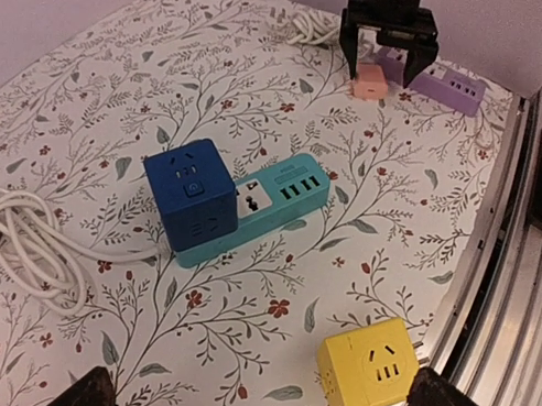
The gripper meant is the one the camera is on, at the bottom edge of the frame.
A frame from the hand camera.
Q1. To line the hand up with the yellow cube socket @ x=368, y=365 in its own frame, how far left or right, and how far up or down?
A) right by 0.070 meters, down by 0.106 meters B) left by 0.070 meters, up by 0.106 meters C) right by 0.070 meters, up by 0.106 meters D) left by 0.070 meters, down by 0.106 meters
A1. A)

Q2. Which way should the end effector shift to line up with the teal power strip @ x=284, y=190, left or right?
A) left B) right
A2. B)

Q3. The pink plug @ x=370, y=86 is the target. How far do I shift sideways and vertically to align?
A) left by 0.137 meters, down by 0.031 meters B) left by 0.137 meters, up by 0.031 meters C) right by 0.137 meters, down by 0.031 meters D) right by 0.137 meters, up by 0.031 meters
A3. D)

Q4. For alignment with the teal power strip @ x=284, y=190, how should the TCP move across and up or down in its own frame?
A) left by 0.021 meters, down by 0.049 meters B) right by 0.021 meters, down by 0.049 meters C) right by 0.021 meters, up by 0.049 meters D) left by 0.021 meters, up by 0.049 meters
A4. B)

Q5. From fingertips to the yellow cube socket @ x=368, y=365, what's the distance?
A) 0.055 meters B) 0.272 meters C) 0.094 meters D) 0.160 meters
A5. D)

